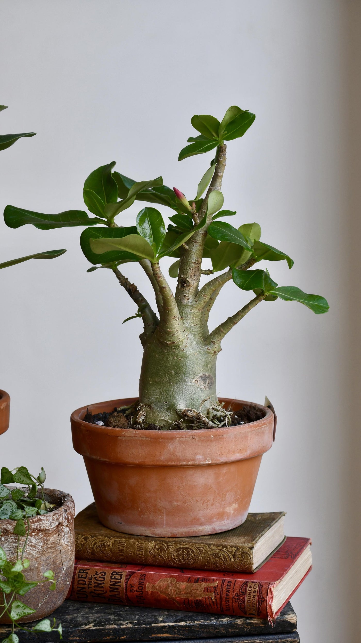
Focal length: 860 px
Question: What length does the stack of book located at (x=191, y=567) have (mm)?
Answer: That's around 219 millimeters.

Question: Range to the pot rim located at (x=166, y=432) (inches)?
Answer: I'd estimate 31.8 inches.

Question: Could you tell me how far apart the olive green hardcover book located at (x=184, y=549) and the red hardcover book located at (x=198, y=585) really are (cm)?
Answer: It comes to 4.1 centimeters.

